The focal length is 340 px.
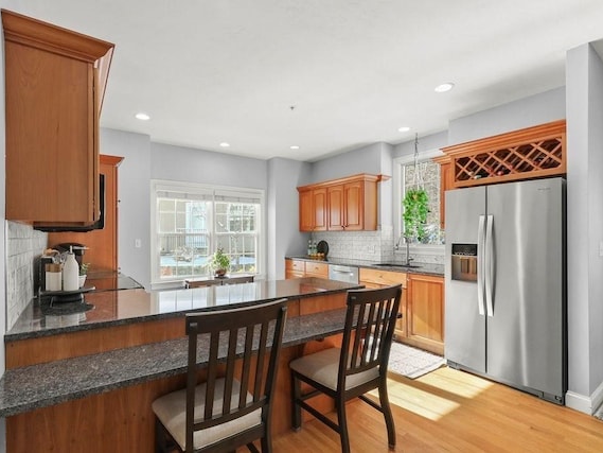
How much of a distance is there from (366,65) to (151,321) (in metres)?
2.45

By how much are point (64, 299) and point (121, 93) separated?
2.12 metres

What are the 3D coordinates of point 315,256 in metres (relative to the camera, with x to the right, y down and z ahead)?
(0.23, 0.51, 5.82)

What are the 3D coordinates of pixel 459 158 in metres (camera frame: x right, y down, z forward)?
(1.64, -0.71, 3.60)

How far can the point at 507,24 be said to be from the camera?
2.28m

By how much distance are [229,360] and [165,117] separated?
133 inches

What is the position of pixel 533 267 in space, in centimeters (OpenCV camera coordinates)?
(188, 34, 282)

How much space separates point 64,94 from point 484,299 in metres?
3.38

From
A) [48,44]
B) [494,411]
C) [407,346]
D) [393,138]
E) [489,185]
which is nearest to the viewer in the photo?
[48,44]

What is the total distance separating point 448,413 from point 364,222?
2.81m

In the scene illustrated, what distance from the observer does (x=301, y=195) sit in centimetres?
620

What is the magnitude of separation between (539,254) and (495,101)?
66.9 inches

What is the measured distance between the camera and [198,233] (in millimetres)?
5446

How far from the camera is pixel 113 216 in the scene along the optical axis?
3.80 meters

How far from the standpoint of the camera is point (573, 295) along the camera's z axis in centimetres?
267

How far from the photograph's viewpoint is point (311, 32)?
7.60 ft

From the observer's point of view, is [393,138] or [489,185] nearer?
[489,185]

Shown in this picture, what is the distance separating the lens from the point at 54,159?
1.44m

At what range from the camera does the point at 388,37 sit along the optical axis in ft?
7.86

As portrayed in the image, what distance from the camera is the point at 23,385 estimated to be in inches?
48.2

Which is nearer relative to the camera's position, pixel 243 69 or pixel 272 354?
pixel 272 354

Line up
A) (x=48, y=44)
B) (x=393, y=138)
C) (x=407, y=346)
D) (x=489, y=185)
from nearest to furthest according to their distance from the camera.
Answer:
(x=48, y=44) → (x=489, y=185) → (x=407, y=346) → (x=393, y=138)
